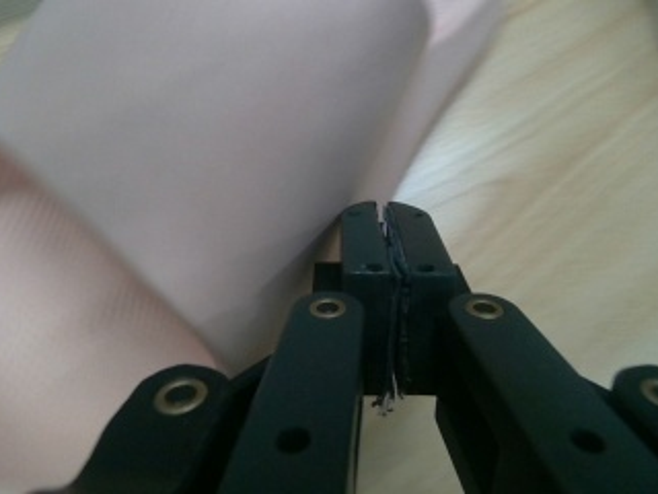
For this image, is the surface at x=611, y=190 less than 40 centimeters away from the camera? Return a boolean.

True

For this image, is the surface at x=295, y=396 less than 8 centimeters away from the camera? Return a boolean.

True

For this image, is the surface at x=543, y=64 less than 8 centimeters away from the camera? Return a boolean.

False

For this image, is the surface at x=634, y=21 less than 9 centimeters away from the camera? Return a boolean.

False

